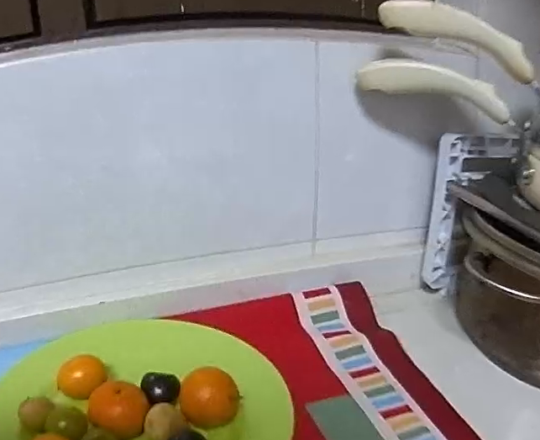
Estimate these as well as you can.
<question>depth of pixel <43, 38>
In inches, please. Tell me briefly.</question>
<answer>The z-distance from the camera to pixel <43, 38> is 15.2 in.</answer>
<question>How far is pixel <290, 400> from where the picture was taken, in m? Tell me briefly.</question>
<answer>Looking through the camera, pixel <290, 400> is about 0.329 m away.</answer>
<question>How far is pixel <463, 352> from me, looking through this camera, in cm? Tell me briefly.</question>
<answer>Pixel <463, 352> has a depth from the camera of 42.6 cm.</answer>
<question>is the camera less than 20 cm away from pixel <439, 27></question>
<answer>no</answer>
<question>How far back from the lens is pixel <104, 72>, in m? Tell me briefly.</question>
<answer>Seen from the camera, pixel <104, 72> lies at a depth of 0.357 m.</answer>
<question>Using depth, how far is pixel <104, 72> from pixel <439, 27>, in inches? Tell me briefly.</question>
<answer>In the real scene, pixel <104, 72> and pixel <439, 27> are separated by 9.8 in, point to point.</answer>
